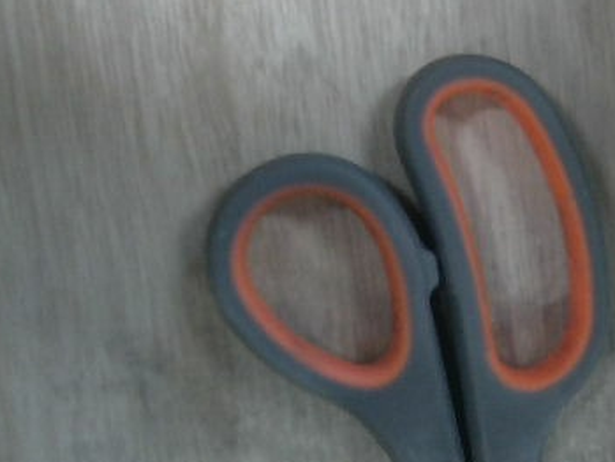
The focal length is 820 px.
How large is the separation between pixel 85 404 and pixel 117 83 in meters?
0.06

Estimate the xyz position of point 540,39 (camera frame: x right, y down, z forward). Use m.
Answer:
(0.045, -0.037, 0.156)

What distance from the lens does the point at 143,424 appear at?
0.17 m

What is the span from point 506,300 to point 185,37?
8.0 cm

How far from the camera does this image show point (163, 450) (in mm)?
170

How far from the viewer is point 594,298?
0.16 meters

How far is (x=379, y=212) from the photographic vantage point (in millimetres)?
158

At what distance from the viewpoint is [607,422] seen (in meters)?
0.16

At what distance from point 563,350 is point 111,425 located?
0.306 feet

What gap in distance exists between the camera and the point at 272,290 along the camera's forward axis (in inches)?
6.51

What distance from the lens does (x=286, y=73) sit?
6.31 inches

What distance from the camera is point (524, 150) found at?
0.521 ft

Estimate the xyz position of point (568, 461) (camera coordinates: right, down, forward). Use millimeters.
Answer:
(55, 49, 167)

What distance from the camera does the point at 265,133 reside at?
162mm

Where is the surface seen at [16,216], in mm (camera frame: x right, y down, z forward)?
(-56, -3, 166)

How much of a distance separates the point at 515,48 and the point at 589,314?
5.5 centimetres

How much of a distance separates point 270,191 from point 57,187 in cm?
4.1
